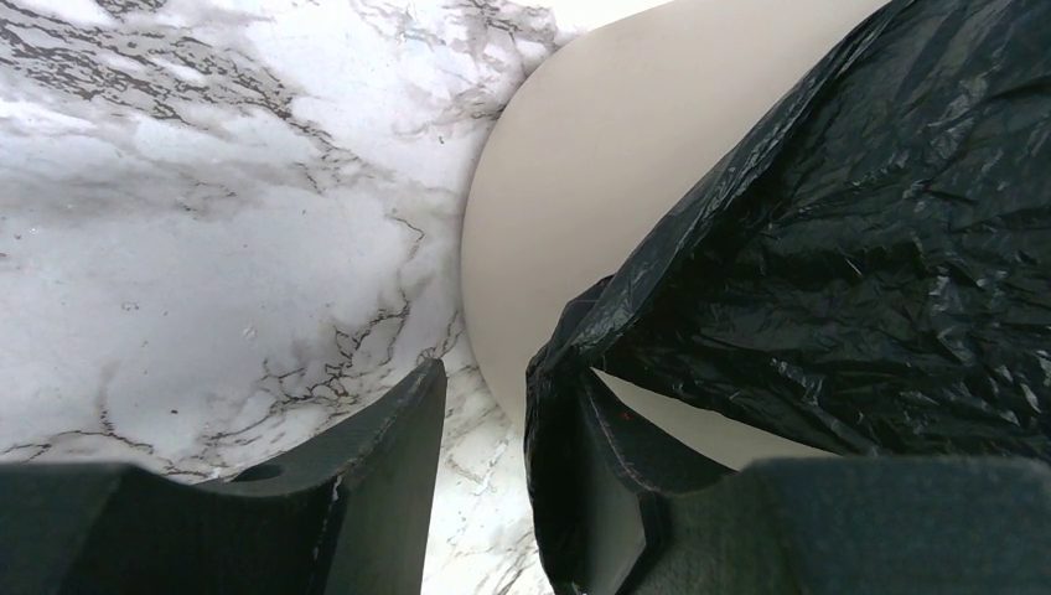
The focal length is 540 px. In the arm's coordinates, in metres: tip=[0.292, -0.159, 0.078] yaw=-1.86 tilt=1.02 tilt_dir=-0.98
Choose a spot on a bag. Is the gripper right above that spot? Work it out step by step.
Bag: pixel (863, 222)
Going straight down, the gripper lands at: (378, 337)
Offset right in the picture ≈ 0.022 m
Offset up in the picture ≈ 0.041 m
Picture right, in the arm's axes = (cos(yaw), sin(yaw)) = (cos(-1.86), sin(-1.86)) = (-0.285, -0.958)
Picture up, in the arm's axes = (-sin(yaw), cos(yaw)) = (0.958, -0.285)
Move = offset right × picture right + offset up × picture up = 0.022 × (-0.285, -0.958) + 0.041 × (0.958, -0.285) = (0.033, -0.033) m
Target = tip + move = (0.292, -0.159) + (0.033, -0.033) = (0.325, -0.192) m
Distance to move = √(0.033² + (-0.033)²) = 0.047 m
Lined up (within 0.02 m)? 0.047 ≥ 0.02, so no
